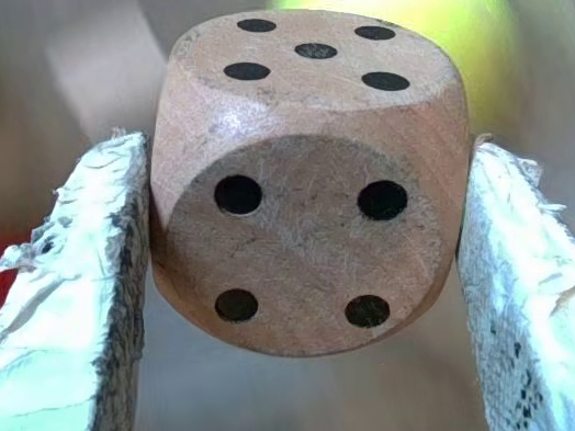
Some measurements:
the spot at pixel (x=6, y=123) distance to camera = 271 millimeters
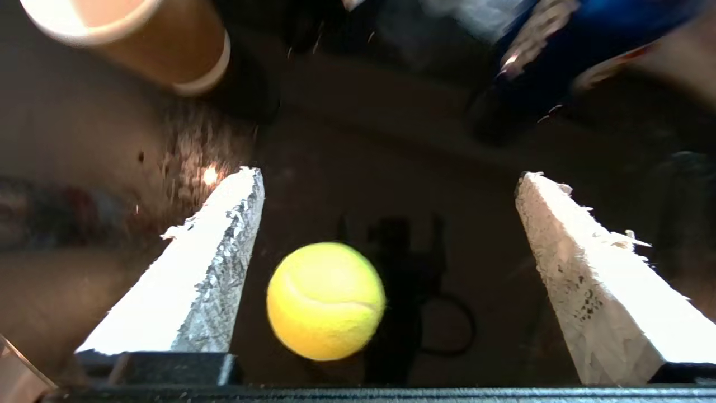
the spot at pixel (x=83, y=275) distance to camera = 267 millimeters
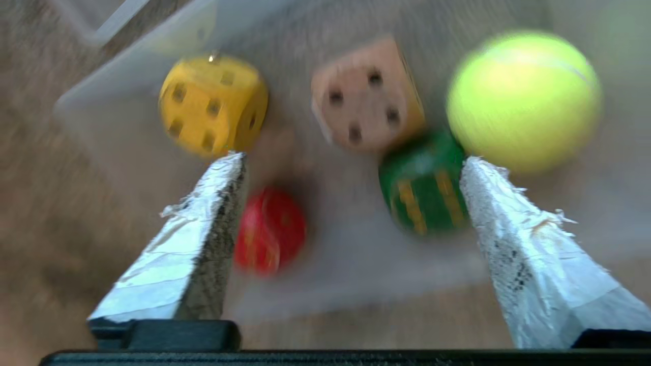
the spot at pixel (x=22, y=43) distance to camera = 285 millimeters
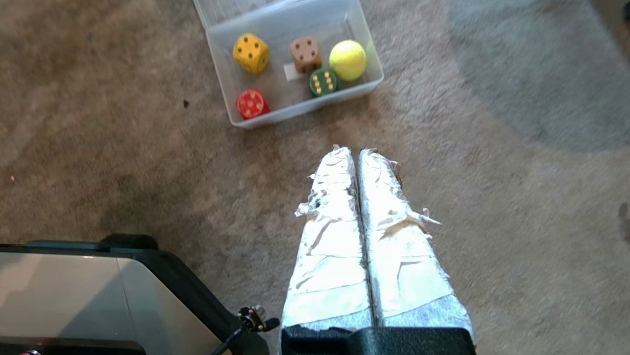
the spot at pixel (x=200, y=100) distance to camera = 672 millimeters
